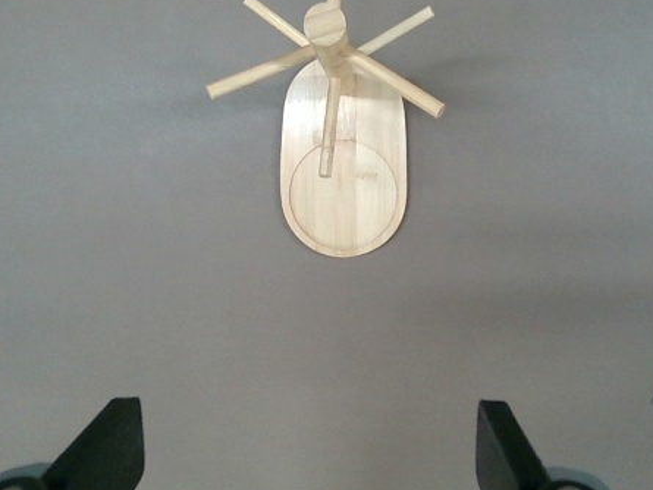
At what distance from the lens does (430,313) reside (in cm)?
64.1

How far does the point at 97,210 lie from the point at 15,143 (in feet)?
0.388

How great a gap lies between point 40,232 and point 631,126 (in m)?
0.667

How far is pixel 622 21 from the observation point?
0.578 m

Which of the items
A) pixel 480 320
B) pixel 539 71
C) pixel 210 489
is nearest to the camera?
pixel 539 71

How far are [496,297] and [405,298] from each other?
102 millimetres

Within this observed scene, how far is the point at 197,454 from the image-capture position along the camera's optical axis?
2.252ft

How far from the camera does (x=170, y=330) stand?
2.179ft

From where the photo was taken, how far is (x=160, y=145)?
63.1 cm

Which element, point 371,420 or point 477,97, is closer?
point 477,97

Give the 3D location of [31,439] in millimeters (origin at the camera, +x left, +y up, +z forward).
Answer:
(352, -232, 697)

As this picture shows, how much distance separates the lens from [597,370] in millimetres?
639

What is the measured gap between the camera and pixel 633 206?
0.608m

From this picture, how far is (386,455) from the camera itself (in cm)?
67.2

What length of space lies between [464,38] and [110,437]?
565 mm

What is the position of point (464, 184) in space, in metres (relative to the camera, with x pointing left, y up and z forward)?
(-0.151, 0.067, 0.616)

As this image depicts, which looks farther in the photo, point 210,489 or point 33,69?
point 210,489

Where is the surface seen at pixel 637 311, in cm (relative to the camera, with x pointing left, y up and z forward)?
(-34.8, -7.5, 62.6)

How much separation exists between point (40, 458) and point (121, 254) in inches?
10.74

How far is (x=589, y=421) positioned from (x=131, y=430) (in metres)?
0.632

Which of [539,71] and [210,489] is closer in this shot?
[539,71]

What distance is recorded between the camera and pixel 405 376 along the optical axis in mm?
655

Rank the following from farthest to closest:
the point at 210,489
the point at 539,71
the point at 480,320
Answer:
the point at 210,489 > the point at 480,320 > the point at 539,71
